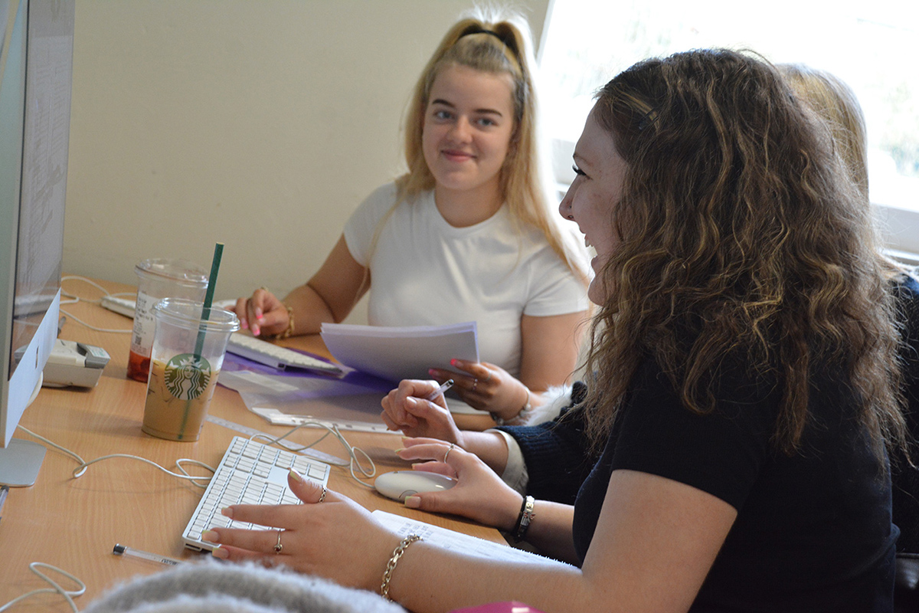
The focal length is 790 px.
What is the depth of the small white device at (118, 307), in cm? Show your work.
Edge pixels: (100, 303), (135, 309)
Real size ≈ 7.1 cm
Size in the image = √((135 − 100)² + (309 − 303)²) = 36 px
Distance from the camera = focal length × real size / size in the image = 790 × 7.1 / 36 = 155.8 cm
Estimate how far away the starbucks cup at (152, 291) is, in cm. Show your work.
Edge pixels: (155, 258), (145, 382)
Real size ≈ 18.9 cm
Size in the image = √((155 − 145)² + (382 − 258)²) = 124 px
Distance from the camera = focal length × real size / size in the image = 790 × 18.9 / 124 = 120.4 cm
